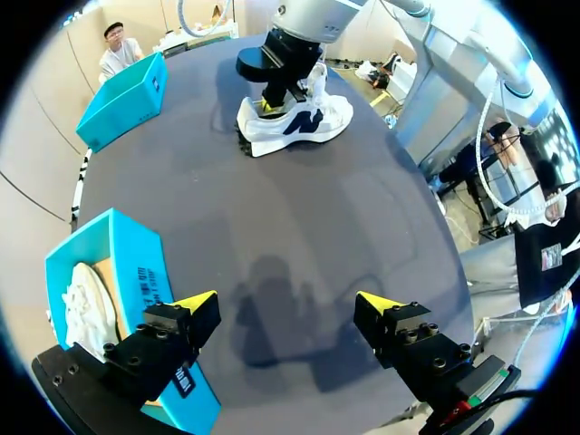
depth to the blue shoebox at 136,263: 0.212 m.
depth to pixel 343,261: 0.332 m.
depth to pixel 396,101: 1.792 m.
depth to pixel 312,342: 0.281 m.
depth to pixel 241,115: 0.323 m.
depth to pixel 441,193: 1.073 m.
